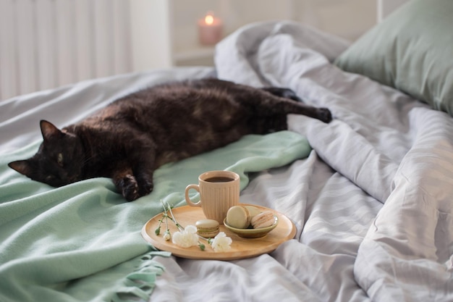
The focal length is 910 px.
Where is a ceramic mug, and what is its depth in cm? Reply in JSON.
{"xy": [216, 193], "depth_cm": 174.2}
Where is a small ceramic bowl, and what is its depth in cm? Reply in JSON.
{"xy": [252, 230], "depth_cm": 168.2}
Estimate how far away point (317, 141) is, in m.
2.15
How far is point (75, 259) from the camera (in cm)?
161.7
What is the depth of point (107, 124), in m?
2.21
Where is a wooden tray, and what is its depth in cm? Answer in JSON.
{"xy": [209, 253], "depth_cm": 165.3}
